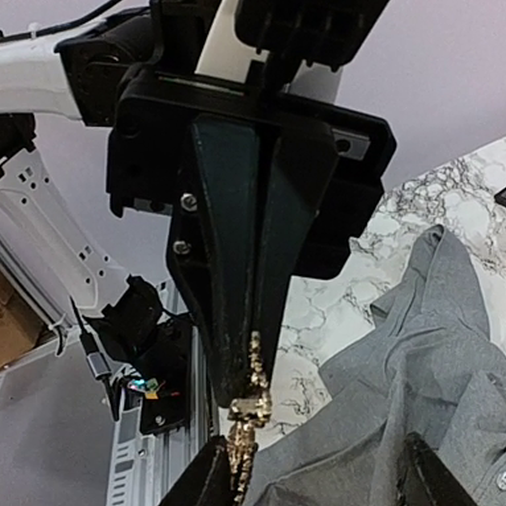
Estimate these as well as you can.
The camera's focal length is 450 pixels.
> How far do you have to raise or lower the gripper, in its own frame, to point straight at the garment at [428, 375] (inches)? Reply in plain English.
For the arm to point straight at the garment at [428, 375], its up/down shift in gripper coordinates is 7.1 in down.
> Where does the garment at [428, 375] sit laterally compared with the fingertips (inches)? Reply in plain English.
The TCP must translate sideways to align with the garment at [428, 375], by 4.0 in to the right.
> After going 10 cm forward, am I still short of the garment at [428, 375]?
Yes.
